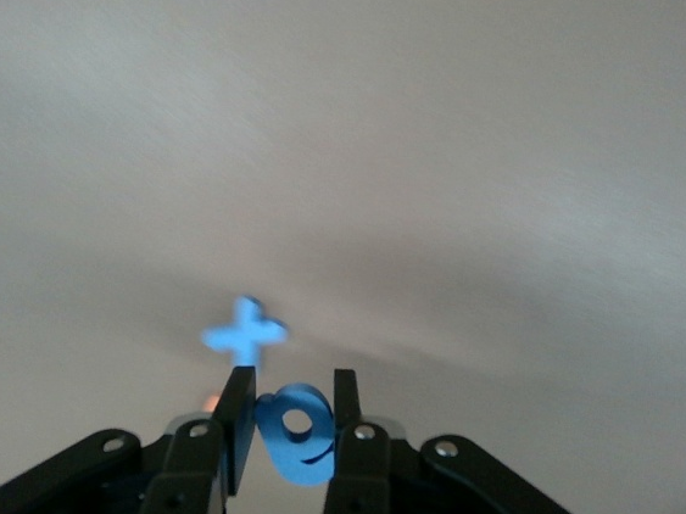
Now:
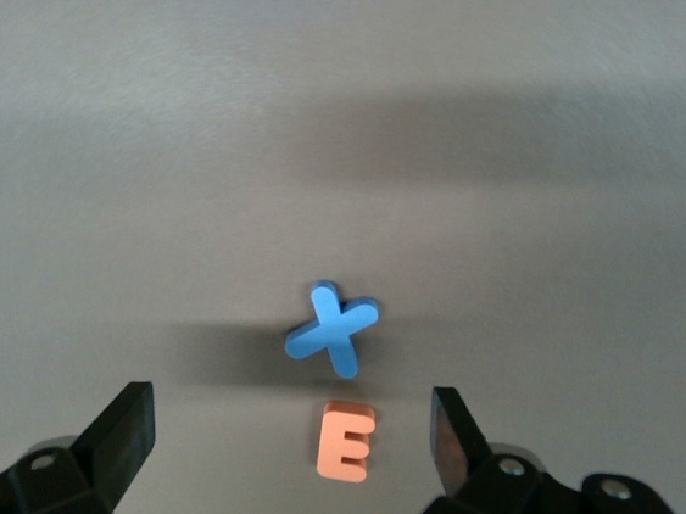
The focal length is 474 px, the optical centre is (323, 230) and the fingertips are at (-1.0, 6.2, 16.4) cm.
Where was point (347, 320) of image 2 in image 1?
[256, 329]
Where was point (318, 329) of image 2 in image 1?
[231, 329]
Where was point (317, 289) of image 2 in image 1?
[240, 299]
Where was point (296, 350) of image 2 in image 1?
[210, 341]
